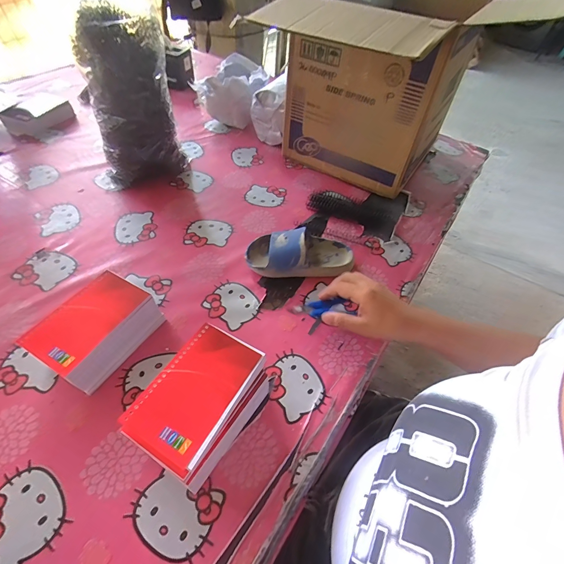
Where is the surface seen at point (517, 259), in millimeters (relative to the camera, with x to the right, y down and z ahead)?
(1390, -135, 1879)

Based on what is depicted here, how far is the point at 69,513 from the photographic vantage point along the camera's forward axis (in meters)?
0.318

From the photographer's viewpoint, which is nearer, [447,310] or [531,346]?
[531,346]

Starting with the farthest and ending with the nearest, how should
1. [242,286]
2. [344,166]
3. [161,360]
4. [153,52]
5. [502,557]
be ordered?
[344,166] > [153,52] > [242,286] > [161,360] > [502,557]

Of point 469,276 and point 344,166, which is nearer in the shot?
point 344,166

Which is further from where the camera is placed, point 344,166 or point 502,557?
point 344,166

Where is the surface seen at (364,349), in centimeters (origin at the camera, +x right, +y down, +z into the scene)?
(11.7, 9.5, 45.3)

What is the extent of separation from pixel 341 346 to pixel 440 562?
0.940 ft

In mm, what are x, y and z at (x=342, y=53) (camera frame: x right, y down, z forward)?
(104, -392, 547)

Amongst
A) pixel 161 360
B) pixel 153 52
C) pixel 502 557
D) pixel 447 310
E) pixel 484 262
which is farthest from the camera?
pixel 484 262

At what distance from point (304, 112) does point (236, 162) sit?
0.185 meters

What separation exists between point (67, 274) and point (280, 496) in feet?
1.460

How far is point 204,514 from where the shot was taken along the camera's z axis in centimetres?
32.4

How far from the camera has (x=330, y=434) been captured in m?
0.381

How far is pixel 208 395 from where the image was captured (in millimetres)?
326

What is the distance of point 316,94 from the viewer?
0.622 meters

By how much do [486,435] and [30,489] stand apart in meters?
0.425

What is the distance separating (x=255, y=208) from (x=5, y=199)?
1.530 feet

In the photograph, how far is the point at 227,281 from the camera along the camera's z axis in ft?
1.684

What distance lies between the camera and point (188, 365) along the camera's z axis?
34.3 centimetres

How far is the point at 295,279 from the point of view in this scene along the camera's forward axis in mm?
518

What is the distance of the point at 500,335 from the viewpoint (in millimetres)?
377
